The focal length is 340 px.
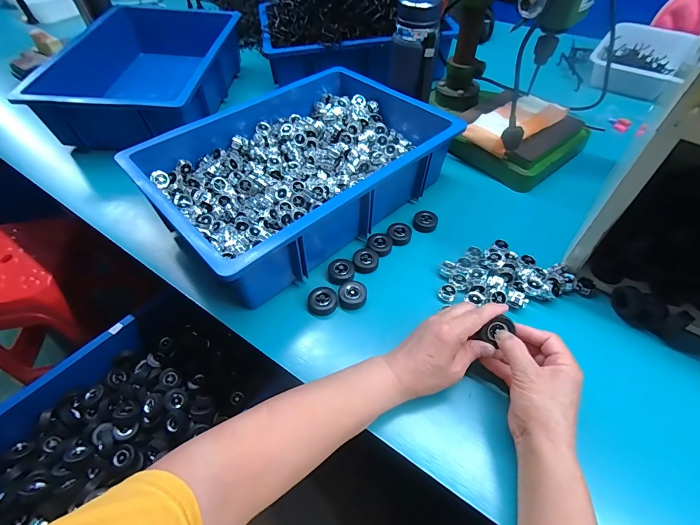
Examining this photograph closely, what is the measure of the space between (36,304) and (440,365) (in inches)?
42.74

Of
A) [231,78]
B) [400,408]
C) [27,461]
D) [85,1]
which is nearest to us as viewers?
[400,408]

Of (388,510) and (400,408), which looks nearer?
(400,408)

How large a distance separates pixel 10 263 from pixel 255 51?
94.2 cm

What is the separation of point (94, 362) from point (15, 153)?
528mm

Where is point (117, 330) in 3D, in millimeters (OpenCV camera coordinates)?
(-429, 126, 628)

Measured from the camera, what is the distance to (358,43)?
793mm

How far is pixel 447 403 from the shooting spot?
37.8 centimetres

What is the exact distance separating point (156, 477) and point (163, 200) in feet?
1.050

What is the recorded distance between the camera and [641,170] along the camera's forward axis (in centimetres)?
36.5

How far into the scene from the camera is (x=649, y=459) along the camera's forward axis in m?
0.389

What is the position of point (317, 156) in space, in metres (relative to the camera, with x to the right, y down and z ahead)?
(-0.058, -0.191, 0.613)

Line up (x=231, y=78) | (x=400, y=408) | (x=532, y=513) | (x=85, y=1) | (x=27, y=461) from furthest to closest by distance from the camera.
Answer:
(x=85, y=1)
(x=231, y=78)
(x=27, y=461)
(x=400, y=408)
(x=532, y=513)

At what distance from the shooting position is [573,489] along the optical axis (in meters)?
0.272

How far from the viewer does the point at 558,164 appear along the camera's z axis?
0.650m

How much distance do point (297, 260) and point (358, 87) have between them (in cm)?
44.2

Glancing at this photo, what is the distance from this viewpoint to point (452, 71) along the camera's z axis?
0.716 meters

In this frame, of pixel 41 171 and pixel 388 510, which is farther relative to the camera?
pixel 41 171

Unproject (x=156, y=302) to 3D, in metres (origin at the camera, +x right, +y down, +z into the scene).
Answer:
(-0.371, 0.077, 0.650)

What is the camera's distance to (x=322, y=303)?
456mm

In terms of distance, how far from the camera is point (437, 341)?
34.0 cm

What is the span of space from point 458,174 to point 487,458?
19.03 inches

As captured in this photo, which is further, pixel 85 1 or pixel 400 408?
pixel 85 1
